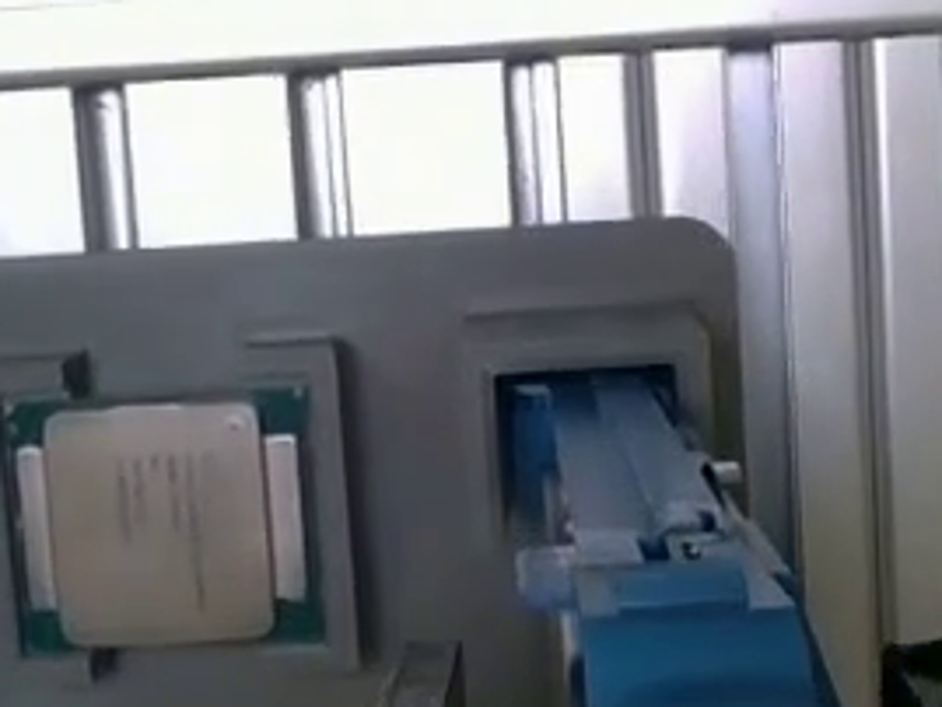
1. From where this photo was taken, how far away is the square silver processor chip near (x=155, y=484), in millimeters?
Around 237 mm
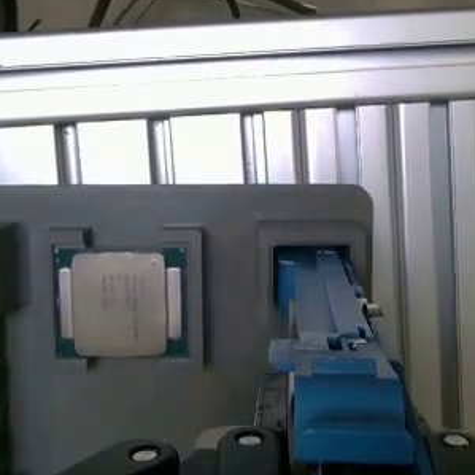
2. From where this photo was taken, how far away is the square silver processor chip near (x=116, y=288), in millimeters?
Around 251 mm
